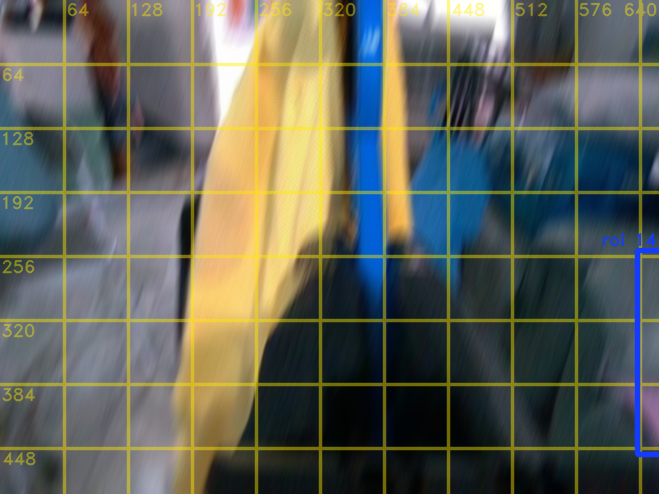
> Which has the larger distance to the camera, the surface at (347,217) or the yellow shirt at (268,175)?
yellow shirt at (268,175)
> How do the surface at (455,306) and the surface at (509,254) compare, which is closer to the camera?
surface at (455,306)
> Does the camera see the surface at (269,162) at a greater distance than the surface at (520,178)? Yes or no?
no
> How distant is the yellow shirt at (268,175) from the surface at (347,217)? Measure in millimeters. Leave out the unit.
44
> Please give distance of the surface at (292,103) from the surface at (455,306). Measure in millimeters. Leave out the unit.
84
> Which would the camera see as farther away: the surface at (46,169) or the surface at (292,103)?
surface at (46,169)
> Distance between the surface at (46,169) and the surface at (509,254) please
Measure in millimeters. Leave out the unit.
1228
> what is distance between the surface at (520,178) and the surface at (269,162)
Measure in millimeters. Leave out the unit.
1106
